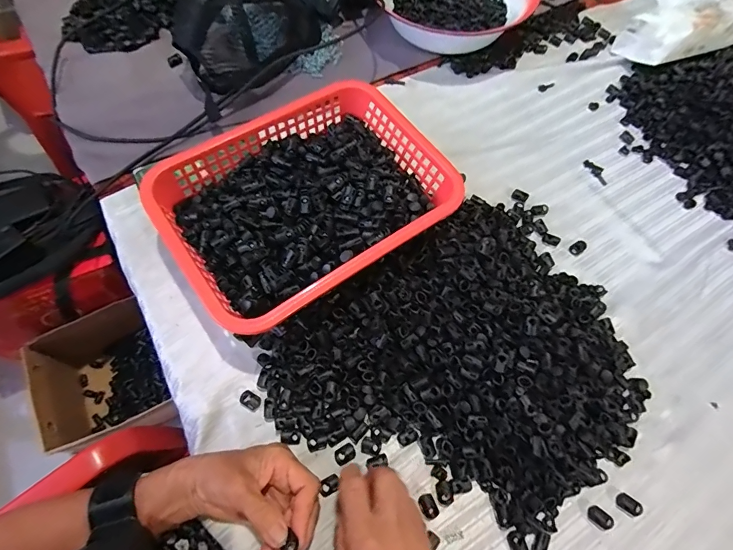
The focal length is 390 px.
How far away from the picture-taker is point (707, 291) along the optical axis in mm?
498

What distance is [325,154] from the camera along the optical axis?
0.45 meters

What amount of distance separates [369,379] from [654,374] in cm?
31.5

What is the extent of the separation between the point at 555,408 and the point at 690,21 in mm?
610

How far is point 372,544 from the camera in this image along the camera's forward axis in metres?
0.28

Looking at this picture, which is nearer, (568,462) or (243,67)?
(568,462)

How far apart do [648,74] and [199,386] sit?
772 millimetres

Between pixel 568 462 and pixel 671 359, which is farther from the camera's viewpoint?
pixel 671 359

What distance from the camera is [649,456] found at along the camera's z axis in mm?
408

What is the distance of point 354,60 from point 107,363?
2.605 feet

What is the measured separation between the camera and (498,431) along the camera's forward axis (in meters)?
0.37

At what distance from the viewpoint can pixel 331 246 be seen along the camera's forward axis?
41.0cm

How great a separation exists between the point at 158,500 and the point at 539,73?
2.450ft

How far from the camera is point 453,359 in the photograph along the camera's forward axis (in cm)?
39.8

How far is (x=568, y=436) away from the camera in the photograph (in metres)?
0.38

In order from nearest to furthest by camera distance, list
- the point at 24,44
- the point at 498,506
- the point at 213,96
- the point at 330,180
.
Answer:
1. the point at 498,506
2. the point at 330,180
3. the point at 213,96
4. the point at 24,44

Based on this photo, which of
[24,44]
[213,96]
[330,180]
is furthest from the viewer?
[24,44]

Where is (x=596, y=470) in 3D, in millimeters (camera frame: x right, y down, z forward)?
(222, 189, 387)

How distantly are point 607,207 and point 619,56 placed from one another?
30.3 cm

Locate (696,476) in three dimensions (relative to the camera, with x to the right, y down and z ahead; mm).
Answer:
(331, 204, 407)

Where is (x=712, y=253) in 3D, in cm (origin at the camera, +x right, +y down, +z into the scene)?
(44.3, -2.7, 52.2)

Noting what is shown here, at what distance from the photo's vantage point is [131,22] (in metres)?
0.58

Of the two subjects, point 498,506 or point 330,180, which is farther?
point 330,180
